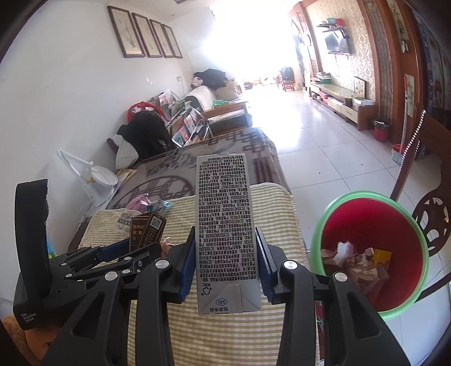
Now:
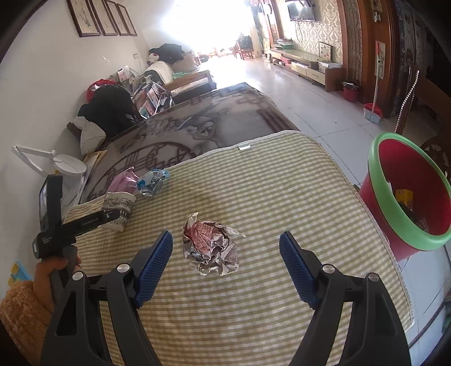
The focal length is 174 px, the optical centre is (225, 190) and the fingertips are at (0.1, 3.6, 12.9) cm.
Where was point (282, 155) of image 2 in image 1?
[252, 205]
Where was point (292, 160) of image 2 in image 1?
[258, 211]
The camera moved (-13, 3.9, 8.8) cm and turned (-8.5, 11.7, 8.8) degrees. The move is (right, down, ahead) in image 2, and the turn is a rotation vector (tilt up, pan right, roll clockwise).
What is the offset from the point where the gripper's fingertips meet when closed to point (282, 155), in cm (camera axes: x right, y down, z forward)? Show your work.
Match in image 1: (252, 205)
Lens distortion: small
With the camera's turn undone = (252, 205) rotated by (8.5, -11.7, -8.8) degrees = (216, 178)
Disparity in x = 216 - 282 = -66 px
Pixels from centre = 216 - 225 = -9 px
Depth = (focal length * move right - pixels from centre * move ahead) / disparity = (174 * (-13) - (-9) * 8.8) / (-66) = (-2262 - (-79.2)) / (-66) = -2182.8 / (-66) = 33.1 cm
Right of the camera: about 11.2 cm
Down from the camera: about -6.9 cm
From the fingertips = (right, down, depth) - fingertips = (11.2, -6.9, 33.1) - (0.1, 3.6, 12.9) = (11.1, -10.5, 20.2) cm
Between the fingers? no
